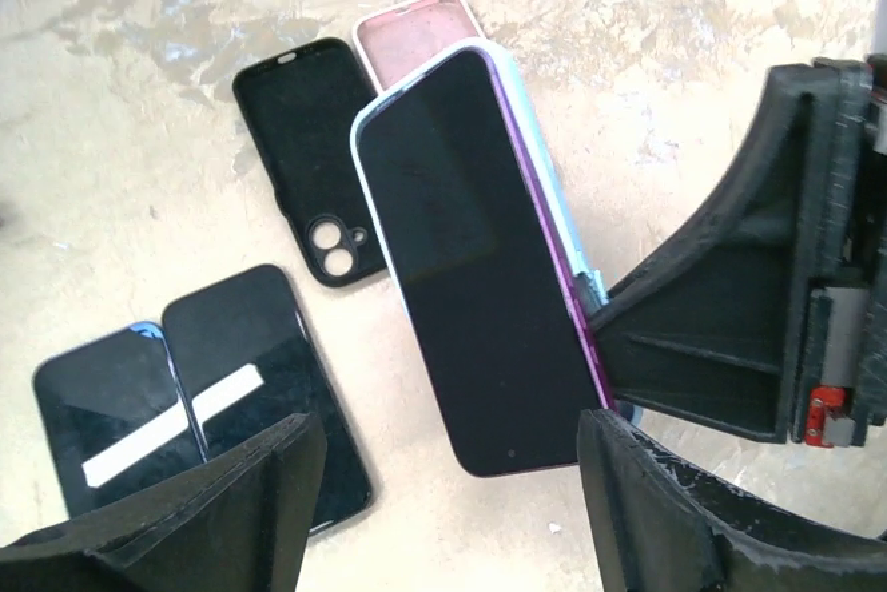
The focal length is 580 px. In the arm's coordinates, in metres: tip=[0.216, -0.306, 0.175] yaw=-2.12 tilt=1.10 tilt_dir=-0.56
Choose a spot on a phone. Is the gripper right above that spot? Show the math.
Phone: at (449, 167)
Going straight down, the gripper lands at: (458, 443)
Error right in the image ≈ -0.003 m
Error up in the image ≈ 0.092 m
Image right, in the arm's axes = (cos(yaw), sin(yaw)) = (cos(-2.12), sin(-2.12)) = (-0.522, -0.853)
Image up, in the arm's axes = (-sin(yaw), cos(yaw)) = (0.853, -0.522)
Move = error right * image right + error up * image up = -0.003 * (-0.522, -0.853) + 0.092 * (0.853, -0.522) = (0.080, -0.045) m
Target = tip + move = (0.216, -0.306) + (0.080, -0.045) = (0.296, -0.351) m
Distance to move = sqrt(0.080^2 + (-0.045)^2) = 0.092 m
Lined up (within 0.02 m)? 0.092 >= 0.02, so no
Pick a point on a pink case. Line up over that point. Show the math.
Pink case: at (418, 27)
Going straight down, the gripper lands at: (458, 443)
Error right in the image ≈ -0.031 m
Error up in the image ≈ 0.264 m
Image right, in the arm's axes = (cos(yaw), sin(yaw)) = (cos(-2.12), sin(-2.12)) = (-0.522, -0.853)
Image up, in the arm's axes = (-sin(yaw), cos(yaw)) = (0.853, -0.522)
Move = error right * image right + error up * image up = -0.031 * (-0.522, -0.853) + 0.264 * (0.853, -0.522) = (0.241, -0.111) m
Target = tip + move = (0.216, -0.306) + (0.241, -0.111) = (0.457, -0.417) m
Distance to move = sqrt(0.241^2 + (-0.111)^2) = 0.265 m
Lined up before the move (within 0.02 m)? 0.265 >= 0.02, so no
